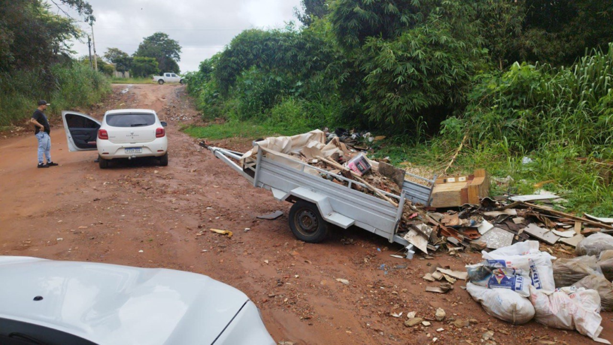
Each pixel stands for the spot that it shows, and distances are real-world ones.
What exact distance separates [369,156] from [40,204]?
7.75 meters

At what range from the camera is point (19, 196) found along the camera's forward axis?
811cm

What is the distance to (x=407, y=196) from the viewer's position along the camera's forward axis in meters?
6.65

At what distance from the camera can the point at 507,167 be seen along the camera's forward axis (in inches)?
334

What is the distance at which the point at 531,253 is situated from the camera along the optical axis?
15.0ft

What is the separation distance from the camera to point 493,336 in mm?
3812

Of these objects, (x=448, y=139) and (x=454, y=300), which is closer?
(x=454, y=300)

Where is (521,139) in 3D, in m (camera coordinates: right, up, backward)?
(4.82, 0.74, -9.40)

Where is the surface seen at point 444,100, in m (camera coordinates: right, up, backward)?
(3.82, 2.00, -11.62)

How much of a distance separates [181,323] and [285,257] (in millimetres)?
3349

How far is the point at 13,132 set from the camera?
16984mm

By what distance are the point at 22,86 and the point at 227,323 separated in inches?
814

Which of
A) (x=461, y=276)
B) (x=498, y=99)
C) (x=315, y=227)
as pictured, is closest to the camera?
(x=461, y=276)

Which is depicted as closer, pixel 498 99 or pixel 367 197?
pixel 367 197

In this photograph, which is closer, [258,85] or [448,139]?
[448,139]

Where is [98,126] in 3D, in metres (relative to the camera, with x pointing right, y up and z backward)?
(-5.41, 1.21, -10.91)

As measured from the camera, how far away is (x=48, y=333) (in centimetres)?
182

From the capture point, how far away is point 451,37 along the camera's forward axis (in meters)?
11.4

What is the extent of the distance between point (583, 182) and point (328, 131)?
8.03m

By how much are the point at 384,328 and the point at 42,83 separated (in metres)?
20.8

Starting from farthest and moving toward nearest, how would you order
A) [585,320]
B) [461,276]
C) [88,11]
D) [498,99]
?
[88,11], [498,99], [461,276], [585,320]

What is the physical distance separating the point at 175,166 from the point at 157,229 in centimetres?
502

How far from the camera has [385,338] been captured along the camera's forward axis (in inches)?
148
